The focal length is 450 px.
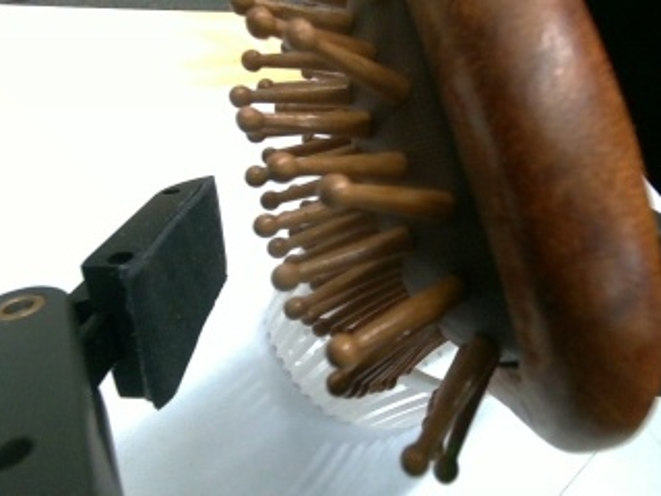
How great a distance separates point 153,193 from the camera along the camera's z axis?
0.765ft

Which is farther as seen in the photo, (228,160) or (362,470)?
(228,160)

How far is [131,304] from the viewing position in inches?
2.80

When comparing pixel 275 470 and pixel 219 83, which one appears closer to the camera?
pixel 275 470

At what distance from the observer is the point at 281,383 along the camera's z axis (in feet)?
0.680

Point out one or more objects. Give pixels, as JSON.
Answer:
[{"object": "bristles", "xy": [333, 195]}]

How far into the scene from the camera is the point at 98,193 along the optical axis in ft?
0.731

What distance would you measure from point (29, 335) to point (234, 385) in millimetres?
147

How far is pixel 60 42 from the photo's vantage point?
0.279 metres

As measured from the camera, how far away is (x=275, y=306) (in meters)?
0.209

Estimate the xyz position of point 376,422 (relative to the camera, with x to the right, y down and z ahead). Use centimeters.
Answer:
(2.1, 7.9, 20.2)

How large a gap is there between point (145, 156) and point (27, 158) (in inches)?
2.02

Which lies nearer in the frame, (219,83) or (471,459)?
(471,459)

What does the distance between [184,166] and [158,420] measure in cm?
13.2

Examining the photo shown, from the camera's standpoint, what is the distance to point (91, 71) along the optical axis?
0.901ft

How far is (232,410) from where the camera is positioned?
19.4 centimetres

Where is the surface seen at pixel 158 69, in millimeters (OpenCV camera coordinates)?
(-109, -114, 292)

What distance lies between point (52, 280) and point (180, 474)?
97 mm
